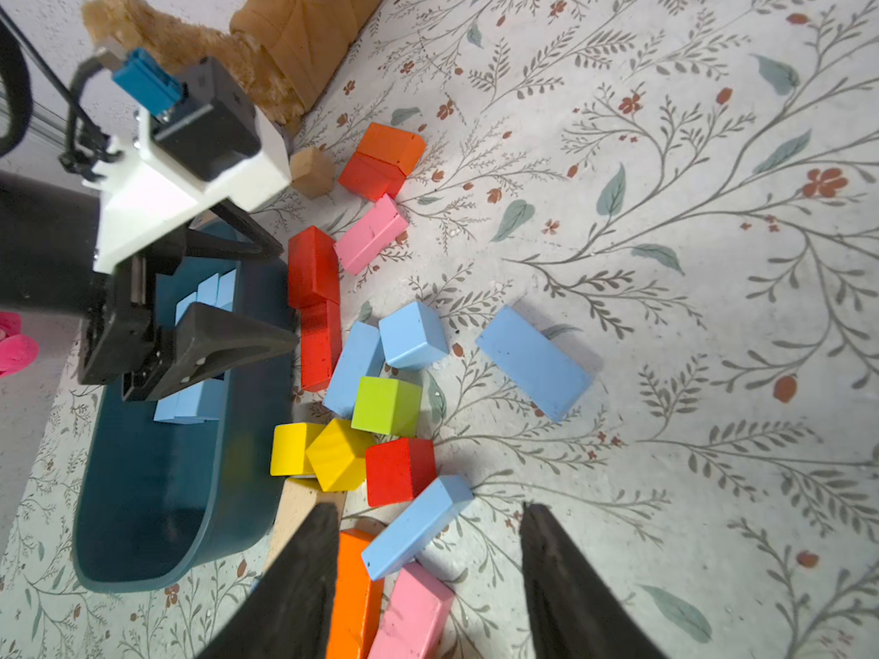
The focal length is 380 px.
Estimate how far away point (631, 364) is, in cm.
19.7
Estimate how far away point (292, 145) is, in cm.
42.3
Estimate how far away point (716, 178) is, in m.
0.204
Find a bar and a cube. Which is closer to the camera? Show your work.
Bar: at (416, 526), depth ≈ 19.7 cm
Cube: at (414, 334), depth ≈ 23.2 cm
Depths: 19.7 < 23.2
Answer: bar
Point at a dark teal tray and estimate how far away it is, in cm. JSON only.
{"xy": [152, 508], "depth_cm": 31.9}
